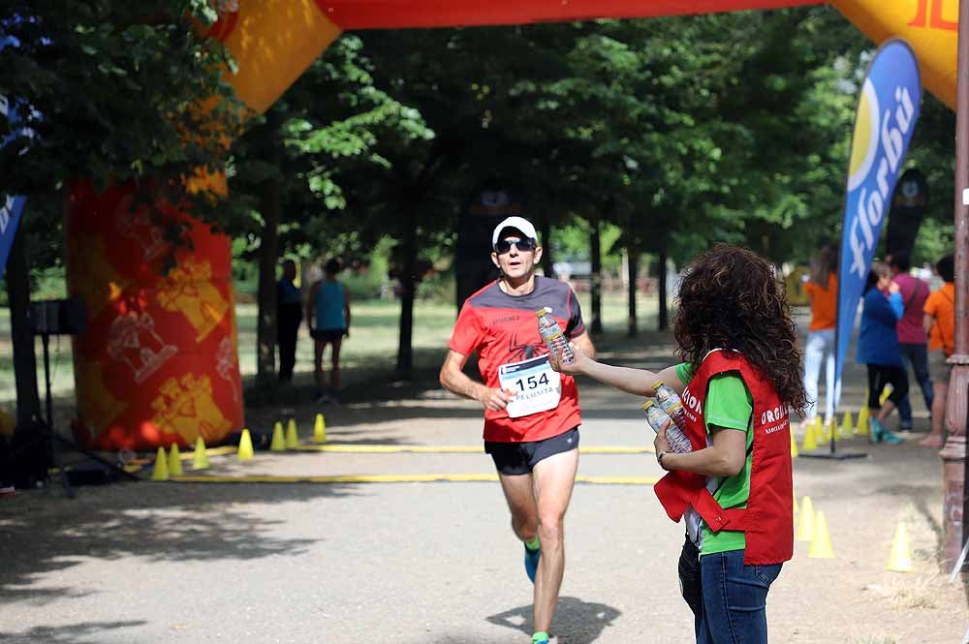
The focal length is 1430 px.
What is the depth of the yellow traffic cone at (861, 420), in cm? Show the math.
Endpoints: (862, 407), (862, 434)
Actual size ≈ 28.5 cm
Apparent size = 434 − 407 = 27 px
Depth = focal length × actual size / apparent size = 1430 × 28.5 / 27 = 1509.4 cm
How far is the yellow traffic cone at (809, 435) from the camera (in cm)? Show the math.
Endpoints: (809, 422), (809, 450)
Actual size ≈ 26.5 cm
Apparent size = 450 − 422 = 28 px
Depth = focal length × actual size / apparent size = 1430 × 26.5 / 28 = 1353.4 cm
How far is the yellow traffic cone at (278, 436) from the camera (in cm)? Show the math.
Endpoints: (278, 421), (278, 451)
Actual size ≈ 29.4 cm
Apparent size = 451 − 421 = 30 px
Depth = focal length × actual size / apparent size = 1430 × 29.4 / 30 = 1401.4 cm
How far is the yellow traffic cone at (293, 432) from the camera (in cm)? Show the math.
Endpoints: (289, 418), (293, 449)
Actual size ≈ 30.2 cm
Apparent size = √((293 − 289)² + (449 − 418)²) = 31 px
Depth = focal length × actual size / apparent size = 1430 × 30.2 / 31 = 1393.1 cm
